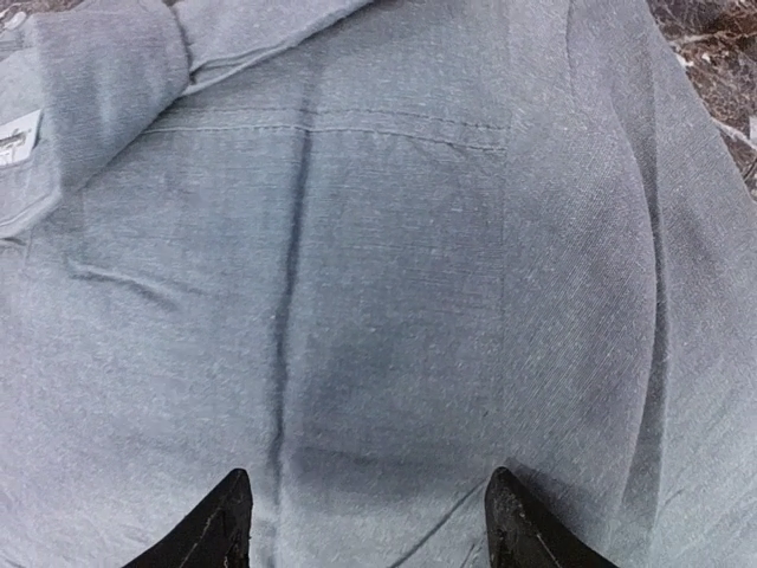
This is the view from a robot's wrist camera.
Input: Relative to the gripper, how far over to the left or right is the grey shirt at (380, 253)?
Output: Right: 0.3 centimeters.
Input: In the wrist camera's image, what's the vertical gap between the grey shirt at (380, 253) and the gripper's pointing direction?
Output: Up: 4.8 centimeters.
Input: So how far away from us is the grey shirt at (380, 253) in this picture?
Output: 10.9 centimeters.
